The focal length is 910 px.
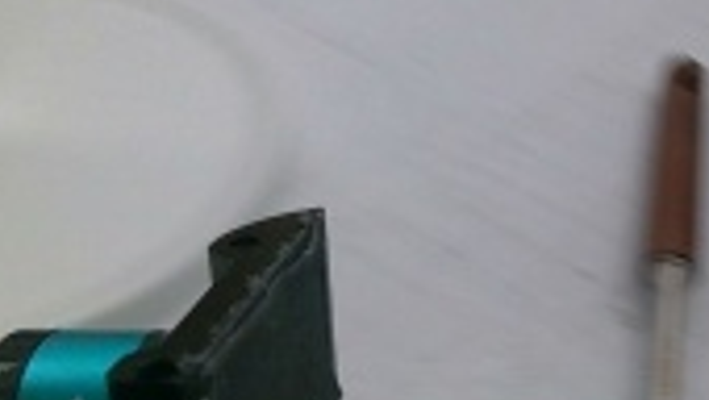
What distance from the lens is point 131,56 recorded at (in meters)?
0.338

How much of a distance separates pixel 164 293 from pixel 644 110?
0.189 metres

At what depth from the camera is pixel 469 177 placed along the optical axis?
0.302 m

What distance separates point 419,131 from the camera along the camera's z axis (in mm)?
322

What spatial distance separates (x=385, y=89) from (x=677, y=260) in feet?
0.451

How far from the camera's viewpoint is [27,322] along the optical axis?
0.782 feet

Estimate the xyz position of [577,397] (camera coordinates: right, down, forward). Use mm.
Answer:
(58, 52, 229)

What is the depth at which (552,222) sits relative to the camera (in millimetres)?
283

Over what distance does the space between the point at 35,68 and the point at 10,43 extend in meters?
0.020

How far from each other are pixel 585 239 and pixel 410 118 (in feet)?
0.274

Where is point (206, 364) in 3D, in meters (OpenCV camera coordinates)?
(-0.011, 0.013, 0.074)

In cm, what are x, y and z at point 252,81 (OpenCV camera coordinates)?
(-3.3, -4.1, 32.6)

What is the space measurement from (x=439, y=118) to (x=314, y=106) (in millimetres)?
45

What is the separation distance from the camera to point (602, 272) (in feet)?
0.872

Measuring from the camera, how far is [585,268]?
267 mm

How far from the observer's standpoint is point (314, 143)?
1.035ft

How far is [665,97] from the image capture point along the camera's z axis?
1.025 feet
